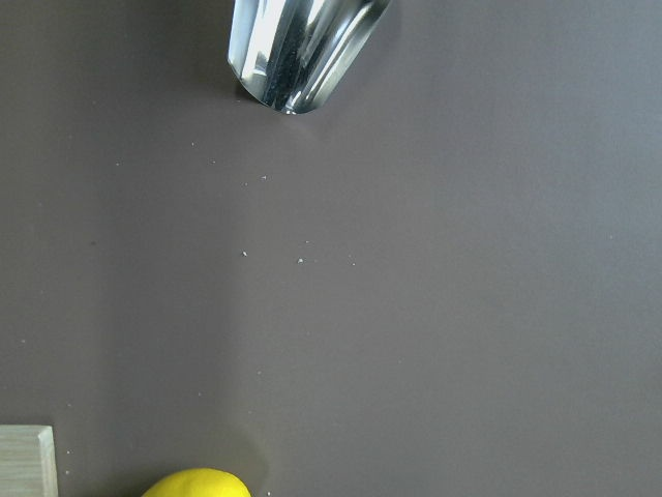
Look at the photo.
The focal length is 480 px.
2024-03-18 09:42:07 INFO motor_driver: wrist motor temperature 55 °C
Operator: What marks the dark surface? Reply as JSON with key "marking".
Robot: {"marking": "small pale specks"}
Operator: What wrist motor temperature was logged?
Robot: 55 °C
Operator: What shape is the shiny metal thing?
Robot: A curved, open trough
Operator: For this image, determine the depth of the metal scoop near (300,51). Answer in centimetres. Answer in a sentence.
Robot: The metal scoop near (300,51) sits 30.8 cm from the camera.
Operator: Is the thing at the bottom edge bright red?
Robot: No, it's yellow.
